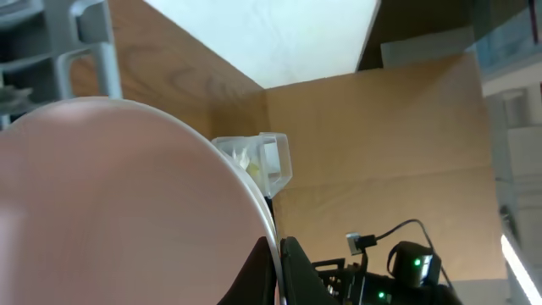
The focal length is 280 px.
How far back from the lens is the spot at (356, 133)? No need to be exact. 1035 millimetres
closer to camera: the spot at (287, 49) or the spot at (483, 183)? the spot at (287, 49)
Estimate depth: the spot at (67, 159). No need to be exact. 119 millimetres
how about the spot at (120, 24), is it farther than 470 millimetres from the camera no
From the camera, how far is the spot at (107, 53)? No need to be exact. 181 millimetres
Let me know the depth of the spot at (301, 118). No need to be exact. 1081 millimetres
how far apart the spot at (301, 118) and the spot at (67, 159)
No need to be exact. 992 millimetres
